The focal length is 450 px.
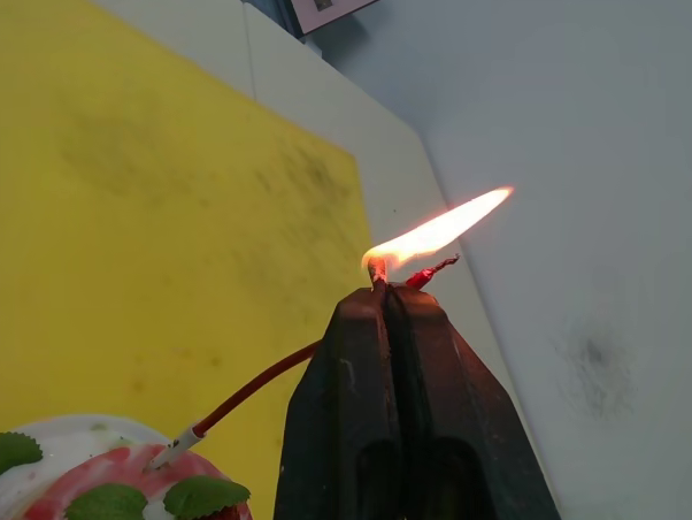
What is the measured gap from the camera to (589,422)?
1.787ft

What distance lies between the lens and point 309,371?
73mm

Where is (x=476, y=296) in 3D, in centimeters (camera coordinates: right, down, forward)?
(19.4, 5.3, 66.5)

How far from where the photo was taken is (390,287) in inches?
3.70

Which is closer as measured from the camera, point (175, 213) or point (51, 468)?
point (51, 468)

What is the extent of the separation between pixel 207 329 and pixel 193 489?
14.0cm

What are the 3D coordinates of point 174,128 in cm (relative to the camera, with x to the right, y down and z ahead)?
(-12.9, -9.9, 33.2)

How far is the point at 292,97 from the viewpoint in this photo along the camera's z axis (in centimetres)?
52.9

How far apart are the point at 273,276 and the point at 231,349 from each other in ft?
0.25

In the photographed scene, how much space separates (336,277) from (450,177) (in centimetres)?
45.2

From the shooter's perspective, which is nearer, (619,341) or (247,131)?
(247,131)

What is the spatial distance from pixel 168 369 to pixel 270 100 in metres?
0.34

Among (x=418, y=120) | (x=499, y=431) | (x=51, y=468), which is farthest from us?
(x=418, y=120)

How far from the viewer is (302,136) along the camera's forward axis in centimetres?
47.1

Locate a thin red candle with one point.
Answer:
[259, 383]

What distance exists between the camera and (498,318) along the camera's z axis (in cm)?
65.4

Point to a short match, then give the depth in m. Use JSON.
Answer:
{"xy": [377, 274], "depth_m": 0.107}

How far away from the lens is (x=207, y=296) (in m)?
0.28

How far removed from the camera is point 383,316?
0.09 m
